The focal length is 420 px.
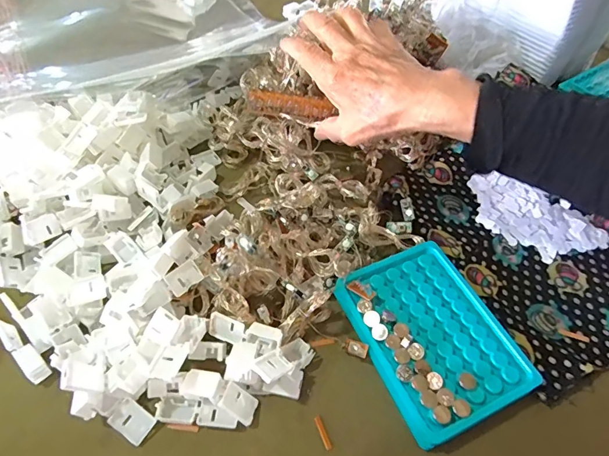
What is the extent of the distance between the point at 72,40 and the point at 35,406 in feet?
1.45

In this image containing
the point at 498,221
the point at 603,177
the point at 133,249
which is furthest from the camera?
the point at 498,221

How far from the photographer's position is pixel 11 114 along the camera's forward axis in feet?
1.33

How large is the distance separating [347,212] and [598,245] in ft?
0.75

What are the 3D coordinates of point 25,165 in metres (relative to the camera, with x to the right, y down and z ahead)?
(-0.250, -0.056, 0.374)

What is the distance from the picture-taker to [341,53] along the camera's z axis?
0.35 metres

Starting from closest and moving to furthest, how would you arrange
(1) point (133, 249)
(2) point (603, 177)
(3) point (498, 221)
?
(2) point (603, 177) < (1) point (133, 249) < (3) point (498, 221)

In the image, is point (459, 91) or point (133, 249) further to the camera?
point (133, 249)

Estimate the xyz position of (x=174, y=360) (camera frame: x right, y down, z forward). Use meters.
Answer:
(-0.088, 0.090, 0.281)

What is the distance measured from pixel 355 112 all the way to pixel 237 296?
0.574 ft

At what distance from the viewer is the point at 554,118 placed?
27.9cm

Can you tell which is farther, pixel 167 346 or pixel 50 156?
pixel 50 156

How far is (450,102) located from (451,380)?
0.652ft

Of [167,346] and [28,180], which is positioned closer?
[167,346]

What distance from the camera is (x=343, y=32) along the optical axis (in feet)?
1.18

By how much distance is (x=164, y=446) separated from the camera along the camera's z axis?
28.0 cm

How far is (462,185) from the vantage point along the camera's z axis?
1.384ft

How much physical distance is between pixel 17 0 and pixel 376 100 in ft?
1.77

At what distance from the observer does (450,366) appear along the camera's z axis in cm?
29.9

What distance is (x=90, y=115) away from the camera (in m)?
0.38

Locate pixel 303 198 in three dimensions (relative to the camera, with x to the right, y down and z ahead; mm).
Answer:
(-1, -27, 375)

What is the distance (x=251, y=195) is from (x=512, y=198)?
0.839 feet

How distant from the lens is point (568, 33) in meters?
0.45
